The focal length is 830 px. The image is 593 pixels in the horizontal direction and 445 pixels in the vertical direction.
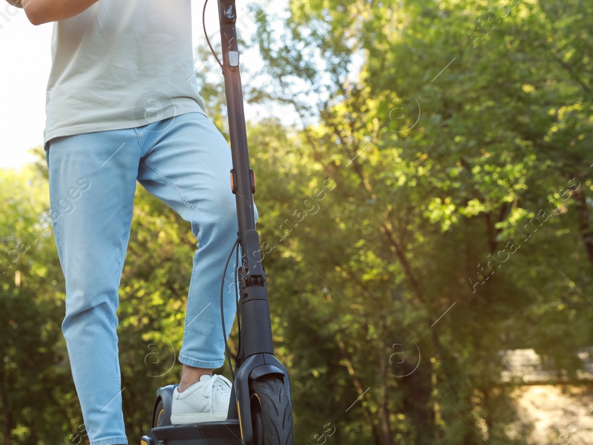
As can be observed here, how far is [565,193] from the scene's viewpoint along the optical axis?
15961mm

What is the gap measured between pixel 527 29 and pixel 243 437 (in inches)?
574

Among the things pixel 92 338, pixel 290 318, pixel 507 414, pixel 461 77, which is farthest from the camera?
pixel 290 318

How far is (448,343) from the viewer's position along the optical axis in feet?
71.5

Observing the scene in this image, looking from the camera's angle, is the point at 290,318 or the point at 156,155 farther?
the point at 290,318

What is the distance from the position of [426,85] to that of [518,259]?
16.6 ft

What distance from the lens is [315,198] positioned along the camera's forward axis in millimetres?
21293

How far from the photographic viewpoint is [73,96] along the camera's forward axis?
11.1 ft

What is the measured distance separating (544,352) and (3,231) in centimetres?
2898

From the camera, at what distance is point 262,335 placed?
2846 millimetres

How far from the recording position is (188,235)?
27.0 m

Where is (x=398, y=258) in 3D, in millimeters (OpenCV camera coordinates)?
(2565, 900, 21086)

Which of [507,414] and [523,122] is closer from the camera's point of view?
[523,122]

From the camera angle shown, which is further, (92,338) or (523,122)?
(523,122)

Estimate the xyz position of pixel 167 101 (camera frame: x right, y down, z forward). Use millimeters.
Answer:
(-532, -499, 3420)

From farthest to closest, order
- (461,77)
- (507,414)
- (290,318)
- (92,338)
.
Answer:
(290,318)
(507,414)
(461,77)
(92,338)

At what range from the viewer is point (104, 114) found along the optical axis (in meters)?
3.35

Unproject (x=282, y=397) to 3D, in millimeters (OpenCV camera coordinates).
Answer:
(-47, 575, 2720)

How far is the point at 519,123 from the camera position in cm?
1601

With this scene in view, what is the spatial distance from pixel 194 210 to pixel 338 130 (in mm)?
18082

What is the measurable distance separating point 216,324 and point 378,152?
55.5 ft

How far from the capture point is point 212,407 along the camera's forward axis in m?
3.11

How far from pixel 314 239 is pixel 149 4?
17.8 metres
